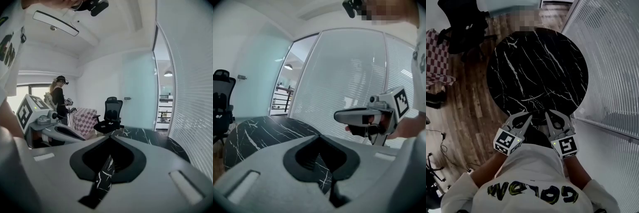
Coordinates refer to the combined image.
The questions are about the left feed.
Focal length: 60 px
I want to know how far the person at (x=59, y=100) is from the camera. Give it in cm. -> 115.4 centimeters
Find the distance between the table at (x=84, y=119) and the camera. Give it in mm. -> 1424 millimeters
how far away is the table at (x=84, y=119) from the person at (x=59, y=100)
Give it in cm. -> 68.4 centimeters
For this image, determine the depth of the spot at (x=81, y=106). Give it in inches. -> 111.5 inches
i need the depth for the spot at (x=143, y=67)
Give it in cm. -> 140.5 centimeters
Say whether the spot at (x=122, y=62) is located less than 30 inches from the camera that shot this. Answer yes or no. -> no
